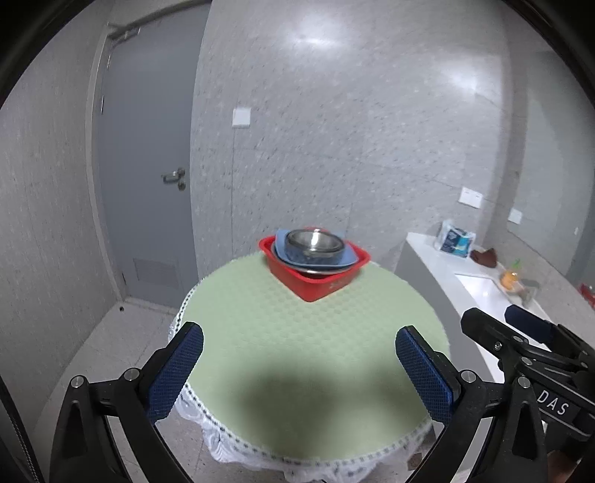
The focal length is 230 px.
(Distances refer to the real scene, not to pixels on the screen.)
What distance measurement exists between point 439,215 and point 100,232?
7.191ft

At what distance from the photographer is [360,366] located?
36.7 centimetres

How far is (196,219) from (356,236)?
2.758 feet

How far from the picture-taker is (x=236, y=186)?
103.4 cm

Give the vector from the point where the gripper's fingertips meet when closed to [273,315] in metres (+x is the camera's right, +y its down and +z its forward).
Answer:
(-0.050, 0.083, 0.335)

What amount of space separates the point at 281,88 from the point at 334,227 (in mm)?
697

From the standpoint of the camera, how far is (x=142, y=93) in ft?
2.64

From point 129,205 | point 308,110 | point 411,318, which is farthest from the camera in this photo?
point 129,205

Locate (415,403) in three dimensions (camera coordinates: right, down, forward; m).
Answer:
(0.199, 0.244, 0.293)

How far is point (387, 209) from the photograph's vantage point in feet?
3.35

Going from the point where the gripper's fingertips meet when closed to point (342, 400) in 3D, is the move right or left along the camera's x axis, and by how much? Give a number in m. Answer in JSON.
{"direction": "right", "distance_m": 0.071}

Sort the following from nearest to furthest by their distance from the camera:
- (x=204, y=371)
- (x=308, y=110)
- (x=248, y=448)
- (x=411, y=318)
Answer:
(x=248, y=448) < (x=204, y=371) < (x=411, y=318) < (x=308, y=110)

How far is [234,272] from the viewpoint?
1.891ft

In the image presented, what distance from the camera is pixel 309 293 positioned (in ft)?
1.63

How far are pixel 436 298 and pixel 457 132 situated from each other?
2.563ft

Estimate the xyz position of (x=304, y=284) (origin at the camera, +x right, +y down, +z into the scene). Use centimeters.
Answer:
(1.5, 5.5, 48.4)

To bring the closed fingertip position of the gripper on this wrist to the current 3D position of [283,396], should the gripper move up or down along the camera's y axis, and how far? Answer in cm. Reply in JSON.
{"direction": "down", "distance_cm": 18.2}

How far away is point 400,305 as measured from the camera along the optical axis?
1.670 ft

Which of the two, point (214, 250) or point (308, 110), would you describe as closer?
point (308, 110)

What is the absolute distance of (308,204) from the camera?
1053 mm

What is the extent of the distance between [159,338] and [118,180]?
112.3 centimetres

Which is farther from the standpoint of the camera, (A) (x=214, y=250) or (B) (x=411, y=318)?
(A) (x=214, y=250)

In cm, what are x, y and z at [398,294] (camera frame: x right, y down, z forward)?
(25.6, 9.3, 54.6)

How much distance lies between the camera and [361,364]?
37.0cm

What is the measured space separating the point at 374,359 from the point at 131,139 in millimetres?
1519

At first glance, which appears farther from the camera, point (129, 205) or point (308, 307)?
point (129, 205)

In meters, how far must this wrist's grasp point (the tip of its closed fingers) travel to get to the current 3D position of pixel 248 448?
0.26
